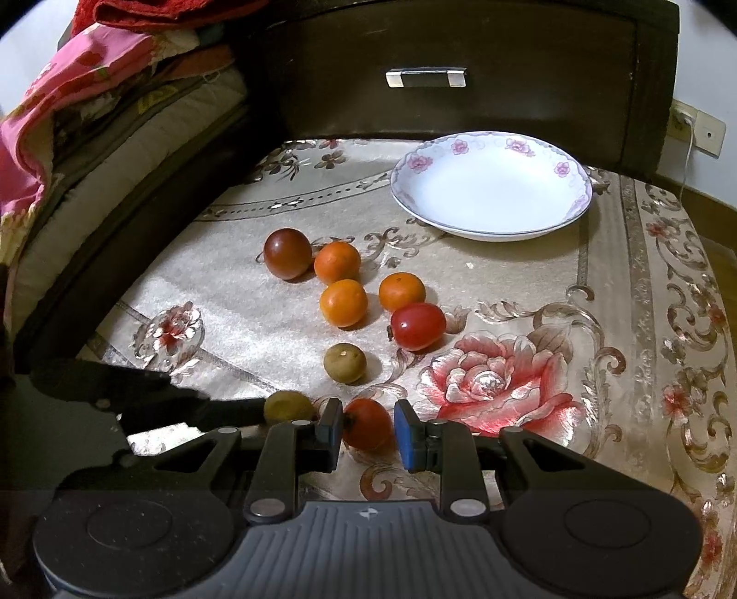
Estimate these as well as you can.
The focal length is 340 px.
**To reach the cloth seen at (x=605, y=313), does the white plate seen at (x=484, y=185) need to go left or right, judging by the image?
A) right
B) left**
A

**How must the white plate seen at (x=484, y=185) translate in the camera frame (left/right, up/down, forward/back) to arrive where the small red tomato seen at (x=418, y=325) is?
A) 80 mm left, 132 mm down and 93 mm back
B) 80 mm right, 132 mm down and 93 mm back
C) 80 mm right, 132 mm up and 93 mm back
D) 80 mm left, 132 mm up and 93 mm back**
A

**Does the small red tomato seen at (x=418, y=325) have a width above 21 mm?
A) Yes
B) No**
A

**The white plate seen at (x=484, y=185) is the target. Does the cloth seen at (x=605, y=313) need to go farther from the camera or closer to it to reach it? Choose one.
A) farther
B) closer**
A

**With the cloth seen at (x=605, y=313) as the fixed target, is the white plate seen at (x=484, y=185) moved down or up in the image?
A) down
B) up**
A

